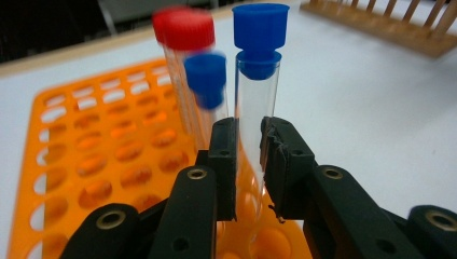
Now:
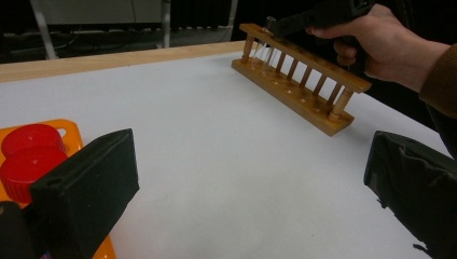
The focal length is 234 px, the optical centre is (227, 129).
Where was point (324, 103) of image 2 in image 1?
[421, 28]
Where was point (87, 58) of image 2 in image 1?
hidden
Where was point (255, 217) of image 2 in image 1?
[360, 137]
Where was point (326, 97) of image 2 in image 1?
[420, 24]
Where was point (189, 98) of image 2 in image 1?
hidden
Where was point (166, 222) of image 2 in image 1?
hidden
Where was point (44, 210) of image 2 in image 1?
on the gripper
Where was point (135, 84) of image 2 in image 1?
hidden
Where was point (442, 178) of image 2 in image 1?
on the gripper
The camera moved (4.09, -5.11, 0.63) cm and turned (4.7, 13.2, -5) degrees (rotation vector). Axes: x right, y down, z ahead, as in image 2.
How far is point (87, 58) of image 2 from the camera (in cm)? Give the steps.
In image 1: hidden, so can't triangulate
Estimated depth ≈ 43.5 cm
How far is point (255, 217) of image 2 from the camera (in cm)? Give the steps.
In image 1: (360, 137)
Lens distortion: small
Corrected for the turn = (360, 137) rotated by (-4.7, -13.2, 5) degrees = (295, 163)
Shift in y = 163 − 217 = -54 px
Pixels from centre = 163 − 129 = 34 px
Depth = (focal length × move down − pixels from centre × move ahead) / shift = (234 × (-5.11) − 34 × 0.63) / (-54) = (-1195.74 − 21.42) / (-54) = -1217.16 / (-54) = 22.5 cm
